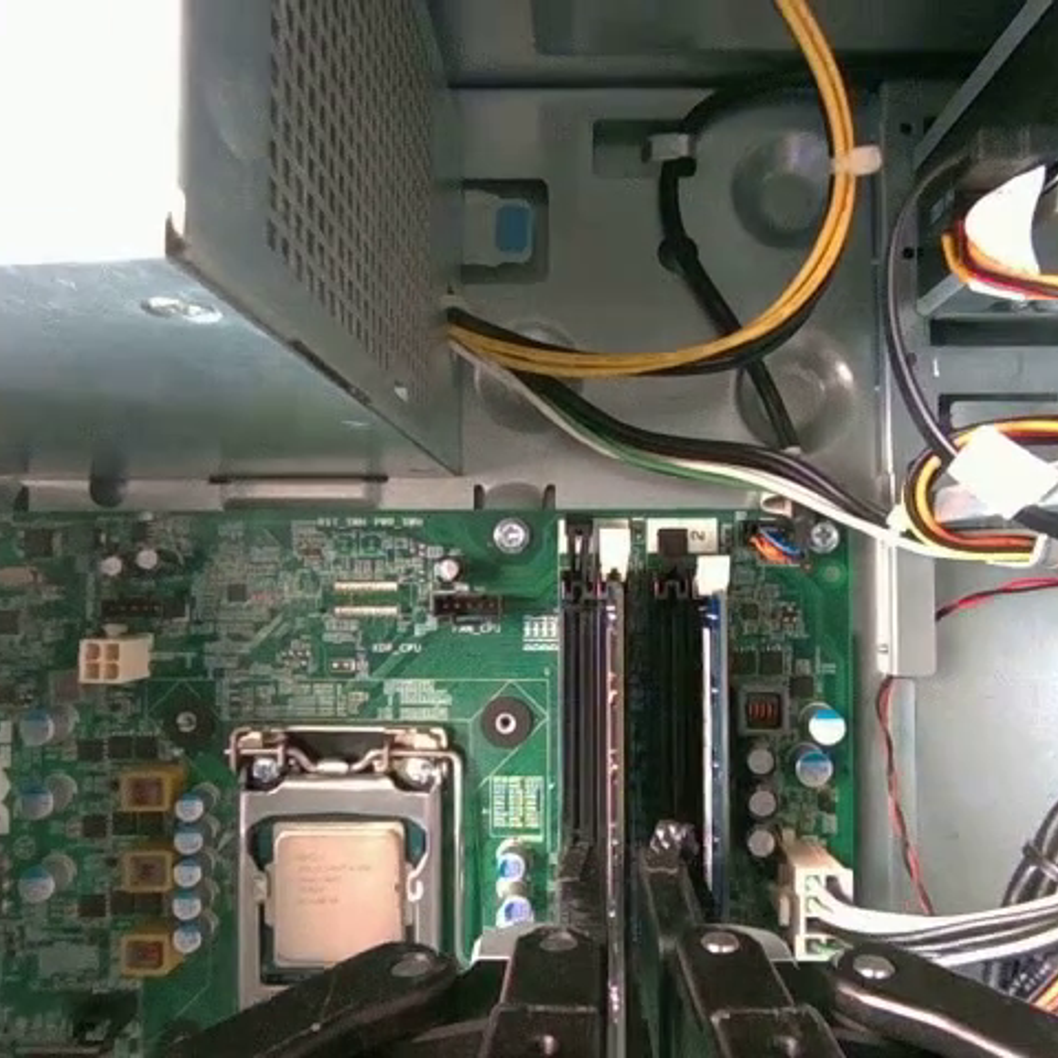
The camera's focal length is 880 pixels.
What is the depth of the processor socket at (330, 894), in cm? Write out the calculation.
Real size ≈ 3.0 cm
Edge pixels: (270, 896), (404, 893)
Size in the image = sqrt((404 - 270)^2 + (896 - 893)^2) = 134 px
Depth = focal length * real size / size in the image = 880 * 3.0 / 134 = 19.7 cm
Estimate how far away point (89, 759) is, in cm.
20.2
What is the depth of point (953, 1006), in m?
0.093
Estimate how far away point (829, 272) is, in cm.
16.6
